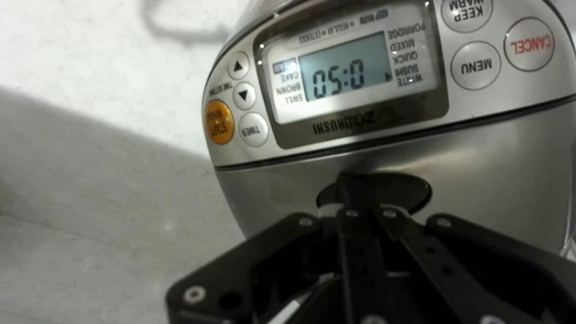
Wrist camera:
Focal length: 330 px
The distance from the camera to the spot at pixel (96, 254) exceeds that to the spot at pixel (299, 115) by 18.4 inches.
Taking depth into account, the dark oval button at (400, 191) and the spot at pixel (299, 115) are 2.5 inches apart.
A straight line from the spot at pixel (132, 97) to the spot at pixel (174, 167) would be 4.6 inches long.
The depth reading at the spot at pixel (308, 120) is 6.5 inches.
